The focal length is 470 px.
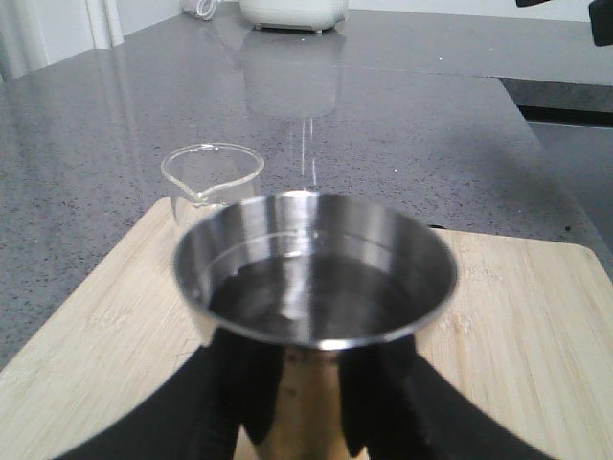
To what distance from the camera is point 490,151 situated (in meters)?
0.453

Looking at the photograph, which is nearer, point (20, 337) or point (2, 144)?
point (20, 337)

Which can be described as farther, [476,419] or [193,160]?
[193,160]

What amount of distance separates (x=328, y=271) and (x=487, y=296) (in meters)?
0.171

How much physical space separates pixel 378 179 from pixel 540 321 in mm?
192

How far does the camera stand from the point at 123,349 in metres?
0.211

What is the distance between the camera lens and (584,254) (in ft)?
0.918

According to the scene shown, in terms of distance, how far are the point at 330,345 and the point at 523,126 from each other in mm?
518

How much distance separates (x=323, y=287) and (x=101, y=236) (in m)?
0.252

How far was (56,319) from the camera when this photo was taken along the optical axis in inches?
8.86

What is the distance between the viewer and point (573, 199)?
377 mm

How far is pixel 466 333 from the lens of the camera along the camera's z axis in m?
0.223

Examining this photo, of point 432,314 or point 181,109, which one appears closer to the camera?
point 432,314

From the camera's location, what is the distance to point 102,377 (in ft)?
0.652

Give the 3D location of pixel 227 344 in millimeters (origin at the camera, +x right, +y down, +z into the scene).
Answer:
(-12, 21, 73)

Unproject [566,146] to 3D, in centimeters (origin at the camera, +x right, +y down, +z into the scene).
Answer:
(38.7, -9.6, 71.0)

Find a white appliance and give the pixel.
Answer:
(292, 12)

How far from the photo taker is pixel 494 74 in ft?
2.289
